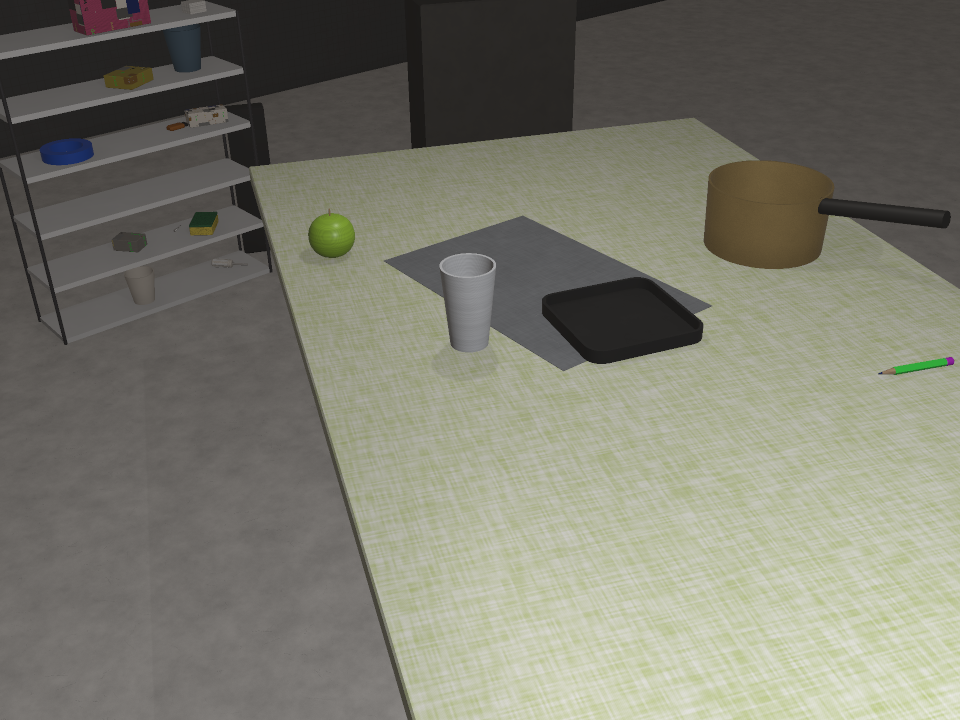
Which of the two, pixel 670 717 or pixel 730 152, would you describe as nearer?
pixel 670 717

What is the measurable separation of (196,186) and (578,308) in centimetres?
156.4

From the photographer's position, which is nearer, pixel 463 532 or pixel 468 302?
pixel 463 532

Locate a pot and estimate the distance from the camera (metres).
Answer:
(785,224), 1.369 metres

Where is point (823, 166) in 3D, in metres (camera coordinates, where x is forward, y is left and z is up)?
(3.437, -1.150, 0.648)

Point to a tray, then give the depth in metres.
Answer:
(621, 320), 1.278 metres

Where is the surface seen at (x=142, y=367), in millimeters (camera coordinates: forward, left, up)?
(2373, 780, -17)

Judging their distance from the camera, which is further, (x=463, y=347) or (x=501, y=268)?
(x=501, y=268)

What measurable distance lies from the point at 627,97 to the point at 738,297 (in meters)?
2.976

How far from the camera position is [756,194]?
1522mm

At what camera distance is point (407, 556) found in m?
0.916

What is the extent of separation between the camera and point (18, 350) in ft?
8.032

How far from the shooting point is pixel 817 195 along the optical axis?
146.4cm

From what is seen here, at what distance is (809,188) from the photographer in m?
1.476

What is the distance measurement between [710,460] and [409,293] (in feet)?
1.628

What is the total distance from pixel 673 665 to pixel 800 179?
90.0cm

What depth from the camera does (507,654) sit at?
2.677 ft

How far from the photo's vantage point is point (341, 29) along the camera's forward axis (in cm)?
434.8

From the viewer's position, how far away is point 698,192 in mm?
1648
